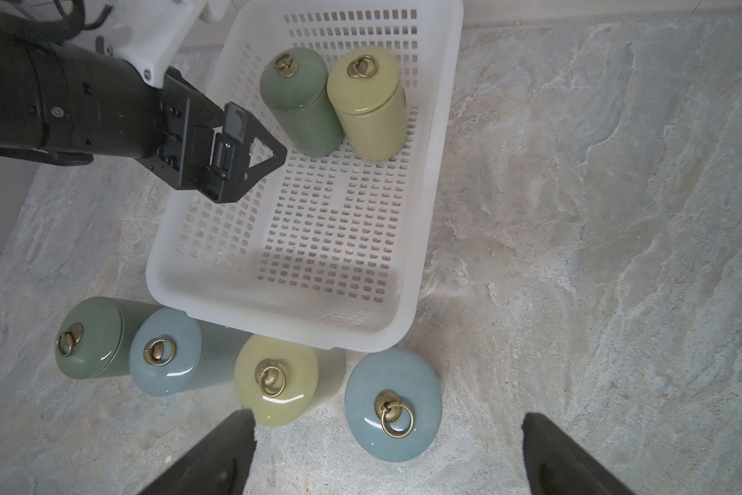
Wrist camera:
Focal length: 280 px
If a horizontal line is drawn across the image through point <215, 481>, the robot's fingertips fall above it.
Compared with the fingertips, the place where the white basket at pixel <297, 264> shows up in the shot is higher.
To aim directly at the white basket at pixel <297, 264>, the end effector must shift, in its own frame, down.
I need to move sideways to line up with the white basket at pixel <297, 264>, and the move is 11.9 cm to the left.
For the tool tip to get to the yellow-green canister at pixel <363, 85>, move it 2.7 cm to the left, 11.1 cm up and 26.9 cm forward.
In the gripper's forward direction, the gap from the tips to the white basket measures 26.1 cm.
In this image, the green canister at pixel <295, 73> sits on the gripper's left.
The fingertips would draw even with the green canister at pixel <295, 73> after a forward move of 29.7 cm.
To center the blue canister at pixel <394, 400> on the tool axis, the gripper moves 0.5 cm to the right and 9.7 cm down.
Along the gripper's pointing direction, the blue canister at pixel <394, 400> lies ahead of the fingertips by 8.6 cm.
